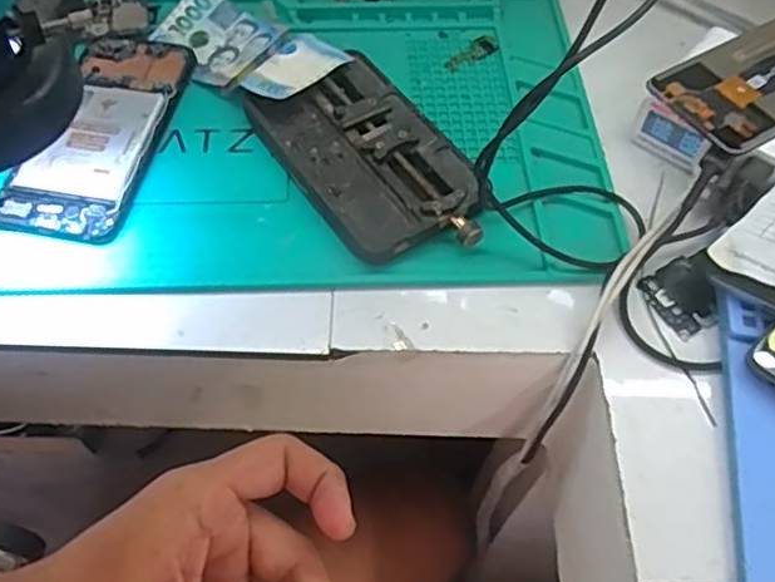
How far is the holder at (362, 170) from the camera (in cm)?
42.8
